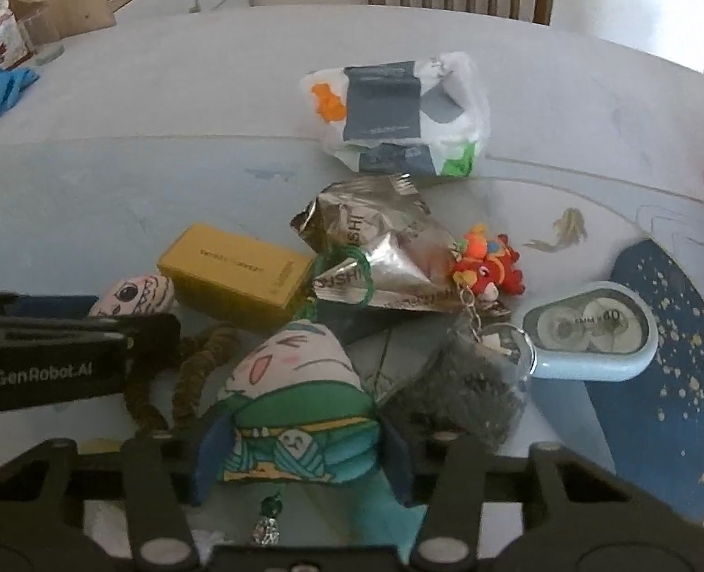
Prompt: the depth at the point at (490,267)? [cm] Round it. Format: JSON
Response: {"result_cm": 22}

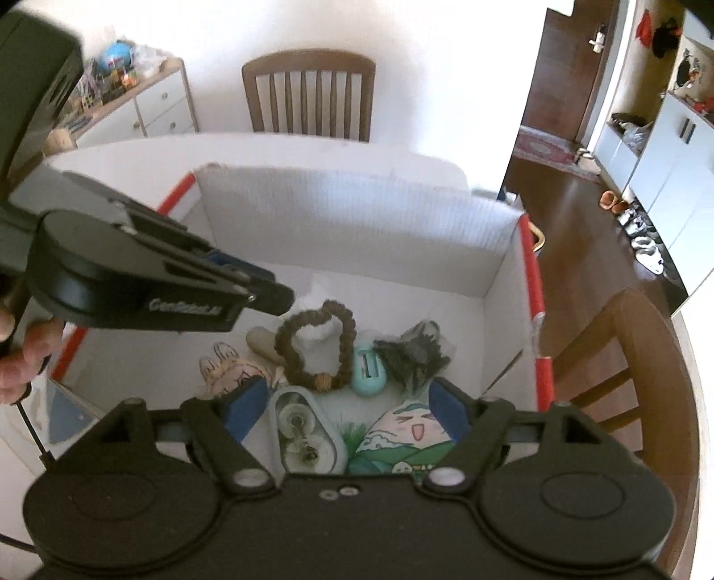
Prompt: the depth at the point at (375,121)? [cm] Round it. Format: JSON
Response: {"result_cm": 107}

